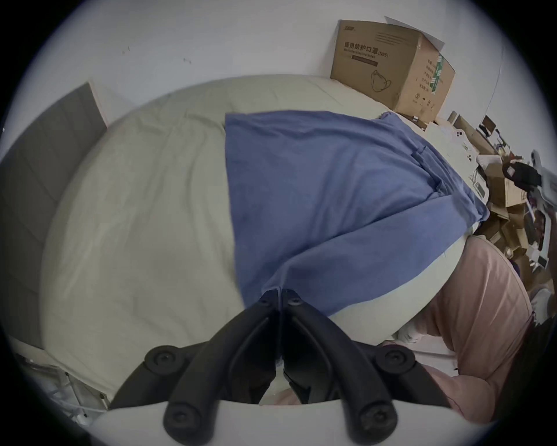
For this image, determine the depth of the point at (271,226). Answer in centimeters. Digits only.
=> 18.9
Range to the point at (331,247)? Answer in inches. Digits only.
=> 6.5
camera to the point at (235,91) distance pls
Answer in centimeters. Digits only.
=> 47.9
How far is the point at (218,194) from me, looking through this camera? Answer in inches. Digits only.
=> 8.4
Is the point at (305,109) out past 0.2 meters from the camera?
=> Yes.
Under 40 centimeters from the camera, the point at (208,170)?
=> Yes.
